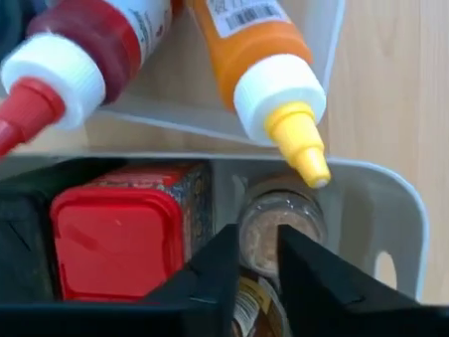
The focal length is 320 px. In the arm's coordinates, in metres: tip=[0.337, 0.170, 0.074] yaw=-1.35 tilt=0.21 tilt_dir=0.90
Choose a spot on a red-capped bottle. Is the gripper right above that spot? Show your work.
Red-capped bottle: at (68, 71)
Where the gripper would land: (258, 219)
Gap right in the picture ≈ -0.056 m
Gap up in the picture ≈ 0.055 m
Picture right, in the arm's axes = (cos(yaw), sin(yaw)) = (cos(-1.35), sin(-1.35)) = (0.219, -0.976)
Picture up, in the arm's axes = (-sin(yaw), cos(yaw)) = (0.976, 0.219)
Move = gap right × picture right + gap up × picture up = -0.056 × (0.219, -0.976) + 0.055 × (0.976, 0.219) = (0.041, 0.067) m
New position = tip + move = (0.337, 0.170) + (0.041, 0.067) = (0.378, 0.237) m
Distance to move = √(0.041² + 0.067²) = 0.079 m
Lined up (within 0.02 m)? 0.079 ≥ 0.02, so no
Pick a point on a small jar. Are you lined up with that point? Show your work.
Small jar: at (281, 204)
Where the gripper would land: (258, 219)
Gap right in the picture ≈ 0.009 m
Gap up in the picture ≈ 0.007 m
Picture right, in the arm's axes = (cos(yaw), sin(yaw)) = (cos(-1.35), sin(-1.35)) = (0.219, -0.976)
Picture up, in the arm's axes = (-sin(yaw), cos(yaw)) = (0.976, 0.219)
Move = gap right × picture right + gap up × picture up = 0.009 × (0.219, -0.976) + 0.007 × (0.976, 0.219) = (0.009, -0.007) m
New position = tip + move = (0.337, 0.170) + (0.009, -0.007) = (0.346, 0.163) m
Distance to move = √(0.009² + (-0.007)²) = 0.011 m
Lined up (within 0.02 m)? 0.011 < 0.02, so yes
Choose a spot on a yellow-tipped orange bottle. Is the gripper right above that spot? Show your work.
Yellow-tipped orange bottle: at (270, 88)
Where the gripper would land: (258, 219)
Gap right in the picture ≈ 0.004 m
Gap up in the picture ≈ 0.049 m
Picture right, in the arm's axes = (cos(yaw), sin(yaw)) = (cos(-1.35), sin(-1.35)) = (0.219, -0.976)
Picture up, in the arm's axes = (-sin(yaw), cos(yaw)) = (0.976, 0.219)
Move = gap right × picture right + gap up × picture up = 0.004 × (0.219, -0.976) + 0.049 × (0.976, 0.219) = (0.049, 0.007) m
New position = tip + move = (0.337, 0.170) + (0.049, 0.007) = (0.386, 0.177) m
Distance to move = √(0.049² + 0.007²) = 0.049 m
Lined up (within 0.02 m)? 0.049 ≥ 0.02, so no
